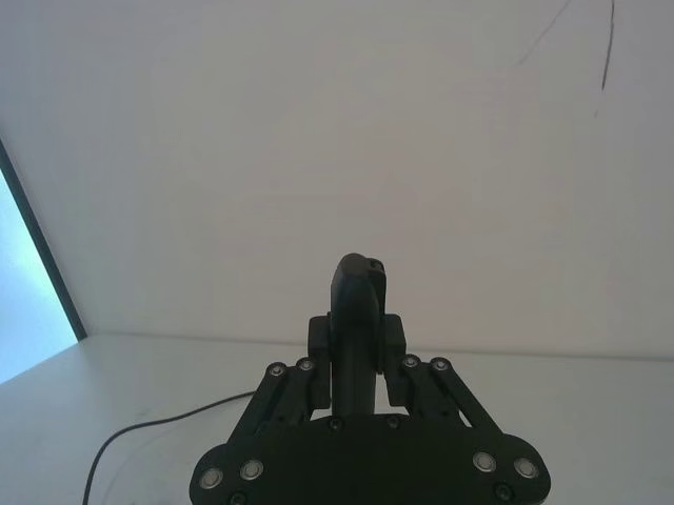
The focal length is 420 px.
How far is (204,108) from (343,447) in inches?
21.92

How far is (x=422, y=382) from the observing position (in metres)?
0.141

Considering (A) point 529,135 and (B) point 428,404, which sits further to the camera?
(A) point 529,135

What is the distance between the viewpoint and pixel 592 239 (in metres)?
0.481

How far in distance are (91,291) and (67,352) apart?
0.121 metres

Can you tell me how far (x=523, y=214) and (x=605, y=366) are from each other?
20.9 cm

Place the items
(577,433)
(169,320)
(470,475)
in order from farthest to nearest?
(169,320) → (577,433) → (470,475)

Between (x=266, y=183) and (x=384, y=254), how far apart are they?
0.194 m

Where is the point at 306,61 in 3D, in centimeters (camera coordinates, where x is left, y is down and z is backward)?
(3.9, -23.2, -50.0)

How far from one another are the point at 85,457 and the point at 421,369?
0.521 meters

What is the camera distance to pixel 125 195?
67.7 cm

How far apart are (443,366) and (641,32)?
43.9 cm

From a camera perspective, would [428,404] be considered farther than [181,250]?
No

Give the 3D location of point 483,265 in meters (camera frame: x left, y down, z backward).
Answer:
(-0.188, 0.017, -0.535)

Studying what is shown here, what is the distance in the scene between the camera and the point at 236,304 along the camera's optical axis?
69.8 centimetres

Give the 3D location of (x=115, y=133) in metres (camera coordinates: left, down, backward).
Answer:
(0.344, -0.184, -0.632)

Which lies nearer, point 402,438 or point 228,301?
point 402,438

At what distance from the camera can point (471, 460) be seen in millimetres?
102

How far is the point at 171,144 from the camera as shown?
610 millimetres

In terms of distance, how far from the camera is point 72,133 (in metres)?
0.659

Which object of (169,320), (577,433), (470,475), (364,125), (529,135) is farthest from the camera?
(169,320)

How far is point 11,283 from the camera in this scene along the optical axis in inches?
30.00

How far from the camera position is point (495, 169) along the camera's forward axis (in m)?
0.485
